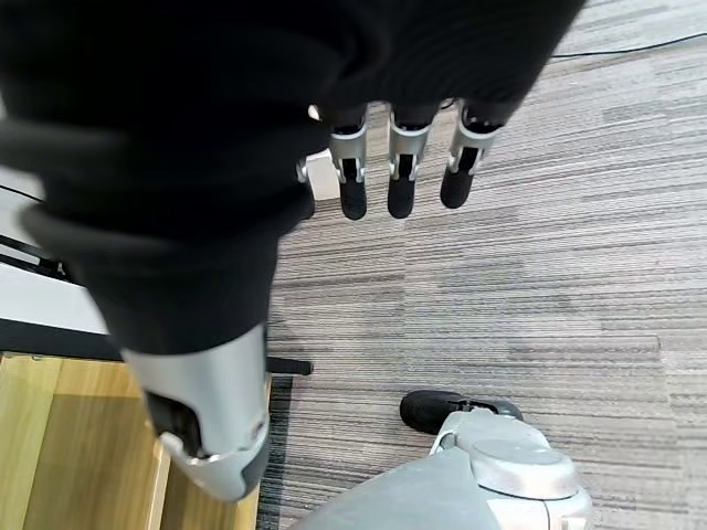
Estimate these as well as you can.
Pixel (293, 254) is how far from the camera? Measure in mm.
758mm
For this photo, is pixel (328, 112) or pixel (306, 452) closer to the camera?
Pixel (328, 112)
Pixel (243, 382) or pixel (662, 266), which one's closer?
Pixel (243, 382)
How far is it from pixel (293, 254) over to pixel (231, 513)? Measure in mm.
477mm
